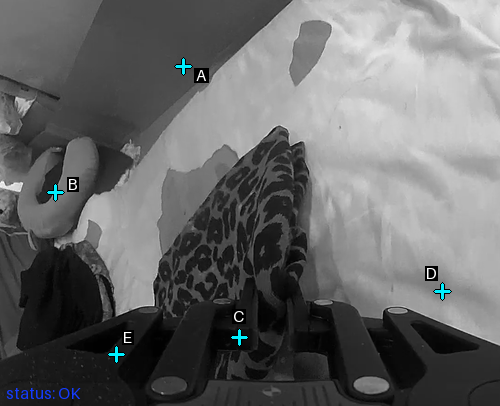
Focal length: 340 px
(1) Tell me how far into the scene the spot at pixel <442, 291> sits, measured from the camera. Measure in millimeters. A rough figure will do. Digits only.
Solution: 154
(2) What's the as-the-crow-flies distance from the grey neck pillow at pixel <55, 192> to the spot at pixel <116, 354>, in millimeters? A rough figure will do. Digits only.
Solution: 759
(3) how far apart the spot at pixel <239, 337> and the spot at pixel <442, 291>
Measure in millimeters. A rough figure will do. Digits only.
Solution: 120
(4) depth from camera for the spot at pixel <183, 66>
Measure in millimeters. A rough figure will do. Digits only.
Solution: 533
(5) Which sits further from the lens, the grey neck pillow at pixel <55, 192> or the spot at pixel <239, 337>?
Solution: grey neck pillow at pixel <55, 192>
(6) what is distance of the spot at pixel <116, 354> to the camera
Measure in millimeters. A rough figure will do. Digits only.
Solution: 65
